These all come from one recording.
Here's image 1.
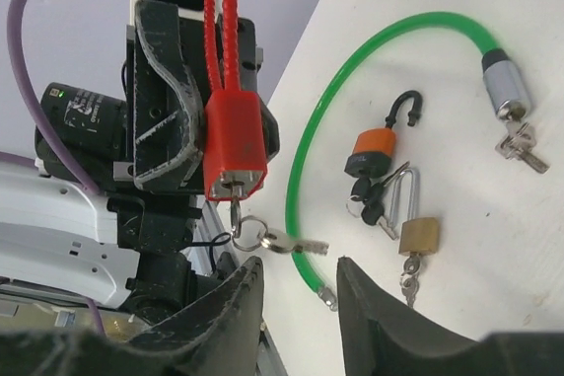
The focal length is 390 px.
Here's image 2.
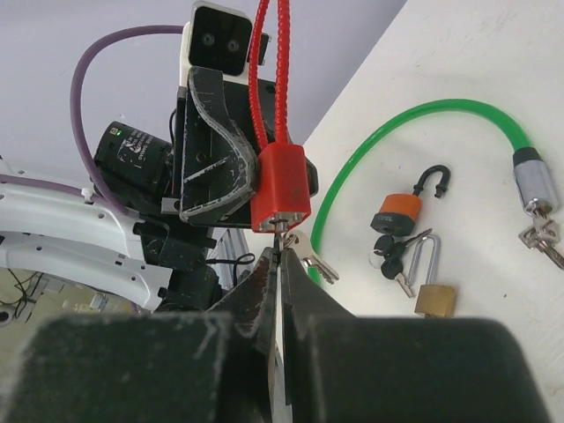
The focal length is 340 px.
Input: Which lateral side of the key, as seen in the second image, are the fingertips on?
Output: left
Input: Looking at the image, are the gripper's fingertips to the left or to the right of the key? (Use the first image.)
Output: left
